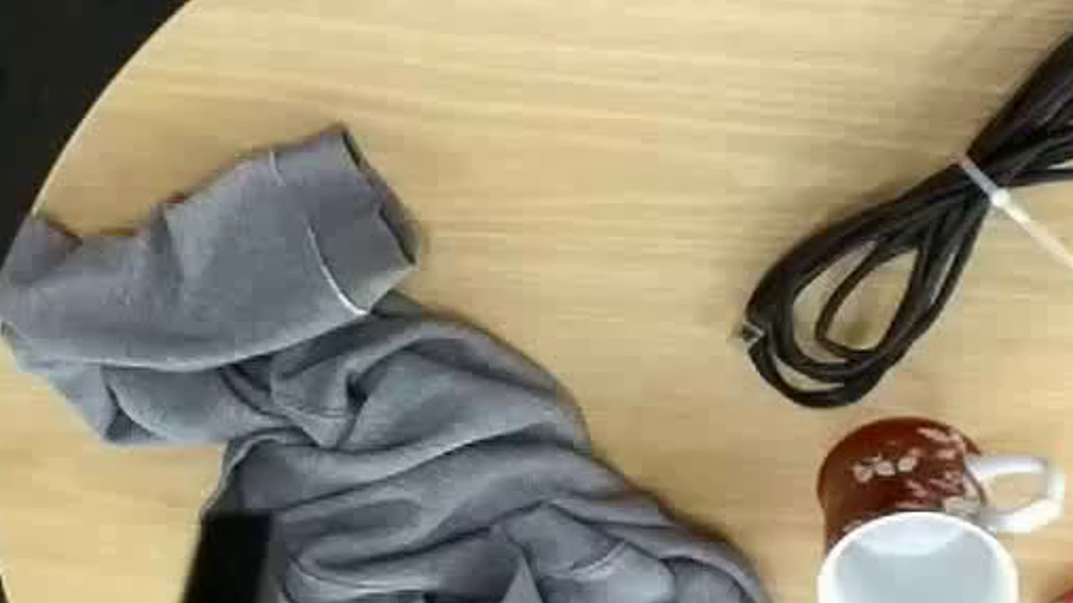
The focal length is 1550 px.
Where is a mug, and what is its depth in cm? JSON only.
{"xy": [919, 572], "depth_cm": 81.9}
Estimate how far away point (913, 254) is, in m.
0.763
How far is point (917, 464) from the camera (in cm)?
78.3
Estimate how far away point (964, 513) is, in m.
0.753
